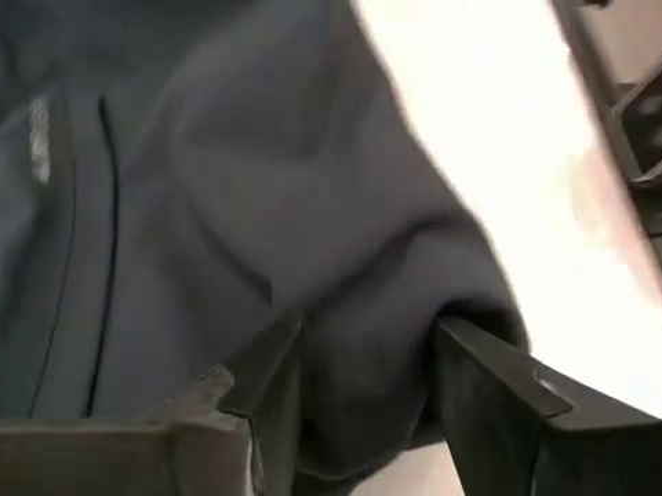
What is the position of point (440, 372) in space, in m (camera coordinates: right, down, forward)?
(0.023, 0.026, 0.093)

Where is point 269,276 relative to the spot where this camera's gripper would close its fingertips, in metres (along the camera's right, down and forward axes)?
(-0.026, -0.012, 0.020)

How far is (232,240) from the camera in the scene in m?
0.140

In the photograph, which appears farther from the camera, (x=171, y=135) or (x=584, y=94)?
(x=584, y=94)

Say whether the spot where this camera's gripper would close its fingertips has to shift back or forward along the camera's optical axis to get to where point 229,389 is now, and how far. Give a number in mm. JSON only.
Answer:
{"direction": "back", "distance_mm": 44}

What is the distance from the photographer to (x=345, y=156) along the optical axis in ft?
0.471

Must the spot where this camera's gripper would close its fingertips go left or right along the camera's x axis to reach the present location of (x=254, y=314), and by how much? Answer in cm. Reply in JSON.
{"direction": "left", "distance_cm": 3.1}

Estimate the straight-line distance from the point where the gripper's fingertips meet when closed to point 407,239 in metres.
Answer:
0.028

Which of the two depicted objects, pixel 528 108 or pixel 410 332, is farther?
pixel 528 108

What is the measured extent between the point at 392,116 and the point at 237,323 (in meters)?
0.082

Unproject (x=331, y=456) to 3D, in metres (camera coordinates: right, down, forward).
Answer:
(0.000, 0.053, 0.112)

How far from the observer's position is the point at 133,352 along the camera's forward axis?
142 millimetres

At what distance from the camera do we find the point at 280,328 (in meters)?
0.091

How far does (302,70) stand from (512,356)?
12.4 centimetres

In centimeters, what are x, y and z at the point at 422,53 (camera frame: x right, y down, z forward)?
(5.6, -11.9, 27.4)

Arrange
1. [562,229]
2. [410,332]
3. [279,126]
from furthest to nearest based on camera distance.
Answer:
[562,229] → [279,126] → [410,332]

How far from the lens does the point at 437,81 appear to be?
0.857ft

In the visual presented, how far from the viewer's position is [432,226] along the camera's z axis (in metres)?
0.121

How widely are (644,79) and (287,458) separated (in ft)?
0.775

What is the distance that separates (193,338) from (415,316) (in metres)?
0.074

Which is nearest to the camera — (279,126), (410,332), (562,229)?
(410,332)

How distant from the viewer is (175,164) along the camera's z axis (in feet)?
0.508

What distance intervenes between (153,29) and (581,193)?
217 mm

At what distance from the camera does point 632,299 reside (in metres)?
0.196

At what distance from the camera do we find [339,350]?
0.355 feet

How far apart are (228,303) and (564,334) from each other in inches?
5.43

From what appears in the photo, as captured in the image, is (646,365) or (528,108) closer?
(646,365)
